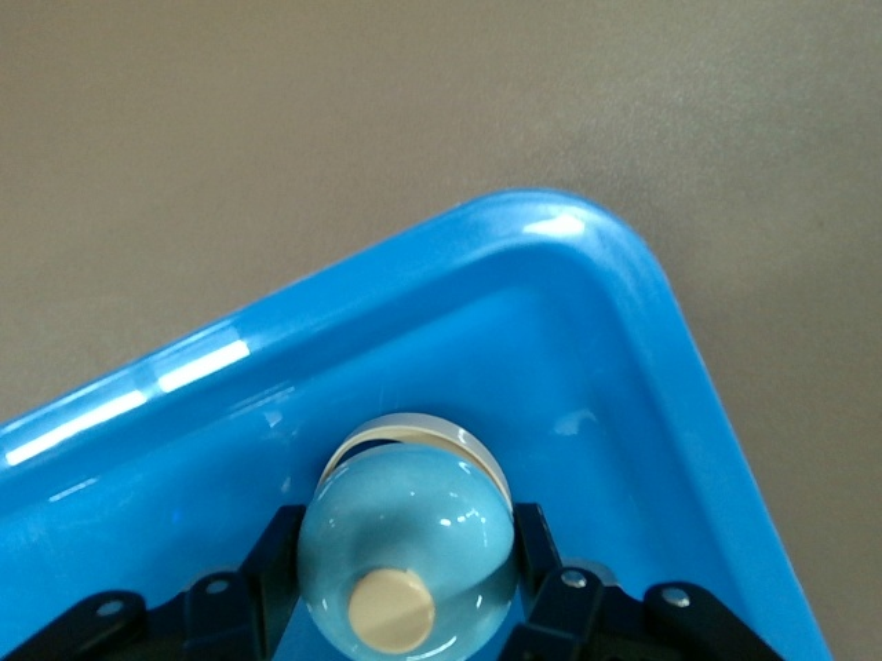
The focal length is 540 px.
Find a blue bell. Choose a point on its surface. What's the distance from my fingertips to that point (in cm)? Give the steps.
Where the fingertips would meet: pixel (409, 526), depth ≈ 16.4 cm
Blue bell: pixel (408, 547), depth ≈ 11.8 cm
Forward = object depth - fingertip depth = 11.8 - 16.4 = -4.6 cm
Right of the fingertips ≈ 0.3 cm
Down from the fingertips ≈ -1.2 cm
Straight-line distance = √(forward² + right² + down²) = √((-4.6)² + 0.3² + (-1.2)²) = 4.8 cm
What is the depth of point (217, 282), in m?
0.166
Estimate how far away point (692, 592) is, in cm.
10.3
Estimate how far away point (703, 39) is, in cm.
15.4
